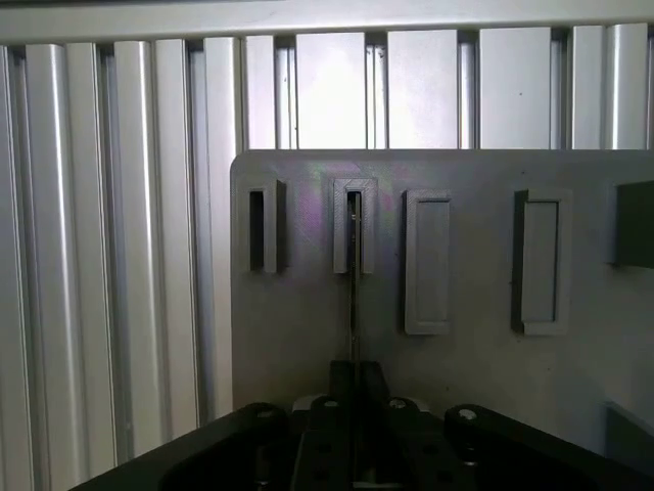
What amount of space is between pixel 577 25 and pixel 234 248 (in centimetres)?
17.7

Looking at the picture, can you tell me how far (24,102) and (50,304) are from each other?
9.3cm

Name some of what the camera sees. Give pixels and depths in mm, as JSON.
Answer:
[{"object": "slotted grey holder block", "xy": [354, 228], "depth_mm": 154}, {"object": "grey holder plate", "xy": [297, 338], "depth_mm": 174}]

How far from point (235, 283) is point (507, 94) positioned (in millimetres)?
143

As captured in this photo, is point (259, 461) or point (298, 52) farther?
point (298, 52)

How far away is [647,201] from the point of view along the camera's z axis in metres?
0.149

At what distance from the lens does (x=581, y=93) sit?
6.78 inches

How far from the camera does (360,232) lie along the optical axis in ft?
0.495

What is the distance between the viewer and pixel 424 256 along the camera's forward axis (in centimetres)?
16.2

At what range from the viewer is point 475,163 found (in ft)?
0.550

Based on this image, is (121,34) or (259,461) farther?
(121,34)

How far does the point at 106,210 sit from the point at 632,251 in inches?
8.80

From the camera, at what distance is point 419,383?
172 millimetres

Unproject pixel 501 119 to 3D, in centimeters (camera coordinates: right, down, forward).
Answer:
(7.6, -5.7, 17.3)

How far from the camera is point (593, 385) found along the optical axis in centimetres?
17.0

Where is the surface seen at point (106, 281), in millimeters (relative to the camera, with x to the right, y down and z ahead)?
(-100, 14, 182)

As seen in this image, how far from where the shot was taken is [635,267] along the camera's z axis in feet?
0.550
